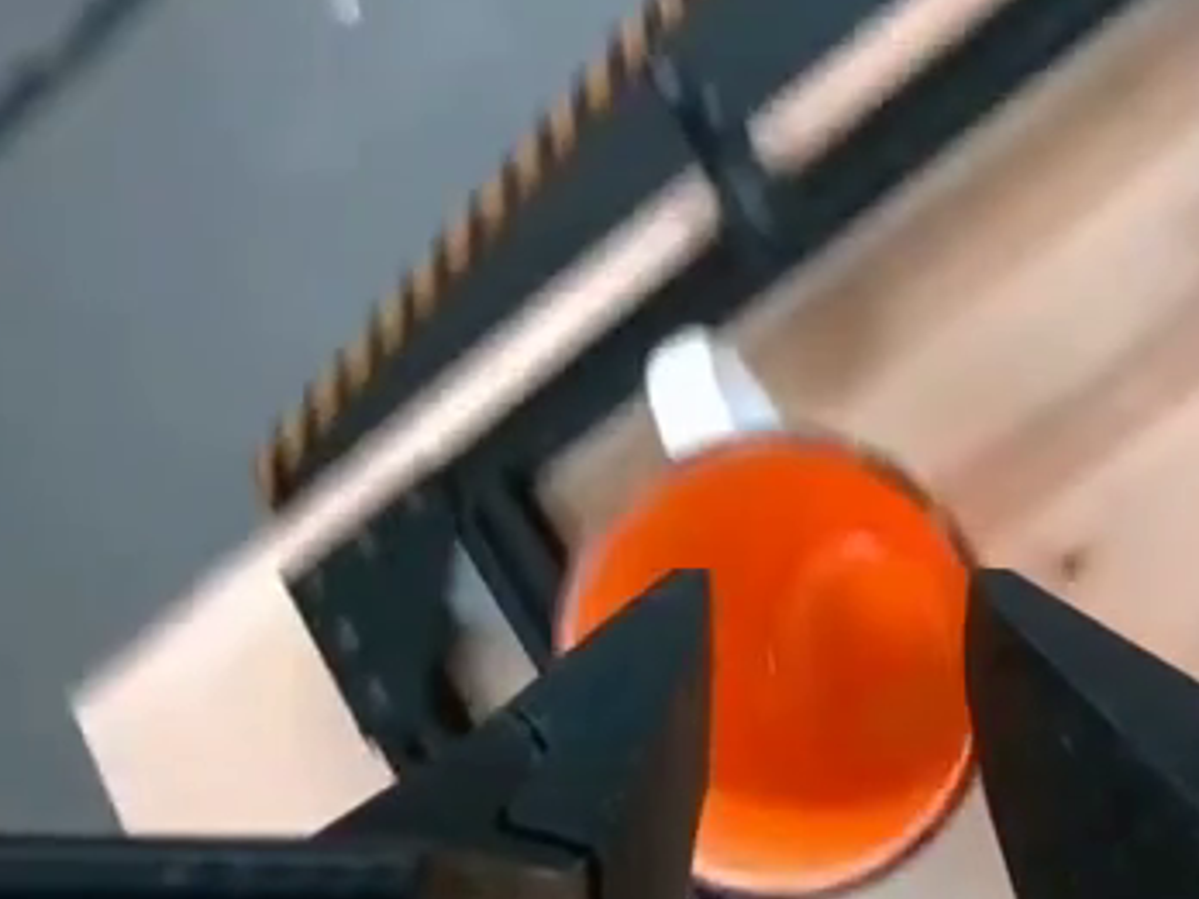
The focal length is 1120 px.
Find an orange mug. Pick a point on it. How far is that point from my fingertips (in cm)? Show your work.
Where the fingertips would meet: at (856, 621), depth ≈ 11.0 cm
Orange mug: at (780, 508), depth ≈ 22.6 cm
Forward = object depth − fingertip depth = 22.6 − 11.0 = 11.6 cm
Right of the fingertips ≈ -0.5 cm
Down from the fingertips ≈ -0.3 cm
Distance = √(forward² + right² + down²) = √(11.6² + (-0.5)² + (-0.3)²) = 11.6 cm
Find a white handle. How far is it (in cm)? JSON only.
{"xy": [711, 401], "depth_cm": 23.7}
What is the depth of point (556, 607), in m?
0.326
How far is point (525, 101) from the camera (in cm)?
134.7
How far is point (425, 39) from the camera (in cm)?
140.5
